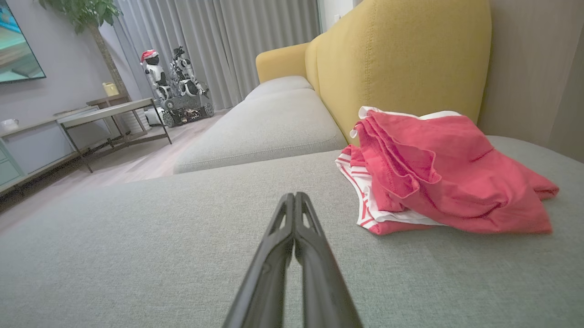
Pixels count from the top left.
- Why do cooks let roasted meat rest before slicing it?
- To keep it juicy
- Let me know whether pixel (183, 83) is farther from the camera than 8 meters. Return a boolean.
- False
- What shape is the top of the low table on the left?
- Flat and rectangular
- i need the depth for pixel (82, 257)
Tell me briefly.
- Estimated at 0.290 meters.
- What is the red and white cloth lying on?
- It is lying on the grey seat of a sofa.
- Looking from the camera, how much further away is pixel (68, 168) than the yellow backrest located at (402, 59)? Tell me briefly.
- 1.727 meters.
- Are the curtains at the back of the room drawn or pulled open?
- Drawn closed
